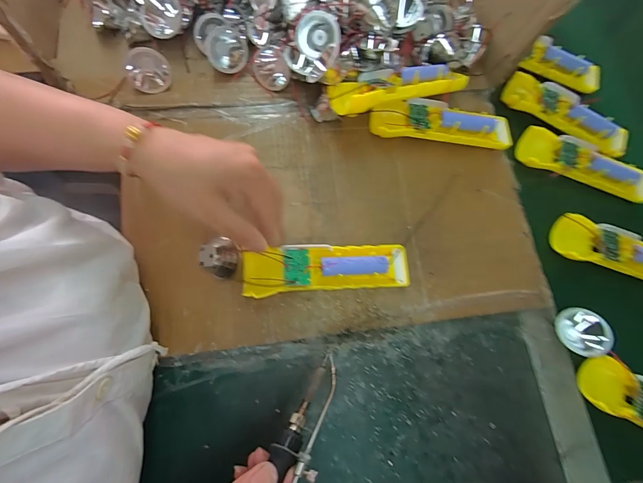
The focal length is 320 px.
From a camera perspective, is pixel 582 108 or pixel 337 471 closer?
pixel 337 471

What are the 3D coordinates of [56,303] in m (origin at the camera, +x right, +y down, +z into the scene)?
(-0.160, 0.037, 0.194)

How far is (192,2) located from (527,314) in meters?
0.479

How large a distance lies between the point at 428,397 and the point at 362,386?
0.211 feet

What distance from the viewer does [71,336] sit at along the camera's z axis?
0.193 meters

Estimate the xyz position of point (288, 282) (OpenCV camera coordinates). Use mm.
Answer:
(-31, 39, 301)

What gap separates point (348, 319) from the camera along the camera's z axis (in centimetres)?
32.0

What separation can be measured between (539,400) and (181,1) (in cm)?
53.6

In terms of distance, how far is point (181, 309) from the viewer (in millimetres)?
311

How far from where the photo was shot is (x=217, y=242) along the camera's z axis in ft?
0.997

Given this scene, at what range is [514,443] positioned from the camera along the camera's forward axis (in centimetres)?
29.7

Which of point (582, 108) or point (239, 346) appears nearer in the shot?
point (239, 346)

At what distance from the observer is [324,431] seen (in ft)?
0.971

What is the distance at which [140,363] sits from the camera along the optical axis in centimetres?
24.6

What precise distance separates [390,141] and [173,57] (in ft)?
0.869

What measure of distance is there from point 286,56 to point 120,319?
0.295 m

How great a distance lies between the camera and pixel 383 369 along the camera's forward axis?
314 millimetres

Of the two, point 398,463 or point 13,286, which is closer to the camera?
point 13,286

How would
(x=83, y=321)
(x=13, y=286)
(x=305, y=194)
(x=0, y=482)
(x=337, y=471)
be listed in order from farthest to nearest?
(x=305, y=194)
(x=337, y=471)
(x=83, y=321)
(x=13, y=286)
(x=0, y=482)

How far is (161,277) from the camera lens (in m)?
0.317

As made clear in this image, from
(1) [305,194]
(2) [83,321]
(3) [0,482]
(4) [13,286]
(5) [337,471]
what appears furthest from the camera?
(1) [305,194]

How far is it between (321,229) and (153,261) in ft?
0.565

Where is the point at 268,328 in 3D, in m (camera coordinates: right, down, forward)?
(-0.051, 0.084, 0.312)
